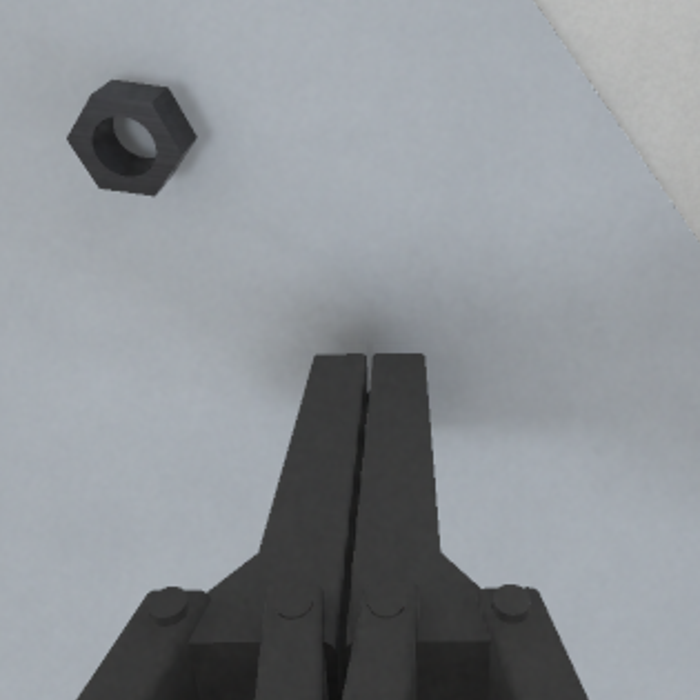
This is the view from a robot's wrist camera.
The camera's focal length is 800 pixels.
Comparing how far the surface at (492, 390) and the surface at (16, 441) are from the camera, the nearer is the surface at (492, 390).
The nut at pixel (110, 150) lies at roughly 13.5 centimetres from the camera.
In the depth comparison of the surface at (572, 563) and the surface at (281, 241), the closer one is the surface at (281, 241).
Along the camera's viewing axis, the surface at (170, 183) is 14.2 centimetres out.
